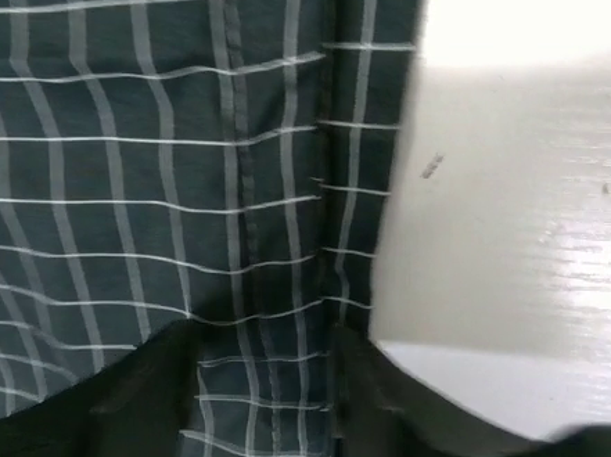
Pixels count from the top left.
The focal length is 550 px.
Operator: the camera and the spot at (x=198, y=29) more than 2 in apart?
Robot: yes
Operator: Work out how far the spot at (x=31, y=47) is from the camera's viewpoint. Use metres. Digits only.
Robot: 0.133
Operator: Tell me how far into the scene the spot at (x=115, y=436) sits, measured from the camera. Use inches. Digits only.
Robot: 3.3
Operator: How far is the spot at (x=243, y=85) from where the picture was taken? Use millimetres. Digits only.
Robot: 119
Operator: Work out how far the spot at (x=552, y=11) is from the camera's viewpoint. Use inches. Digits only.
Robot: 4.2
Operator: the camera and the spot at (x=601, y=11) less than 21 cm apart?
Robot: yes
